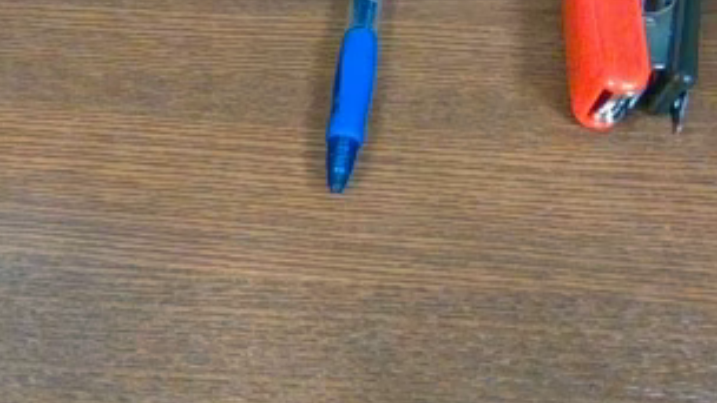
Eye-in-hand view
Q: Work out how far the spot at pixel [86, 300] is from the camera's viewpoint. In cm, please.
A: 20.6 centimetres.
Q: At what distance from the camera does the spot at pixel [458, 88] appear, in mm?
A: The camera is 253 millimetres from the spot at pixel [458, 88].
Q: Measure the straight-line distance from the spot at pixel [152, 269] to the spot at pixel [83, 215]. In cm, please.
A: Straight line: 2.8 centimetres.
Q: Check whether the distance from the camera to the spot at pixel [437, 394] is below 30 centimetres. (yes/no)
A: yes
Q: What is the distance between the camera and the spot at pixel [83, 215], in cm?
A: Roughly 21.8 centimetres from the viewpoint.
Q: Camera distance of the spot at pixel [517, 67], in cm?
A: Roughly 25.9 centimetres from the viewpoint.
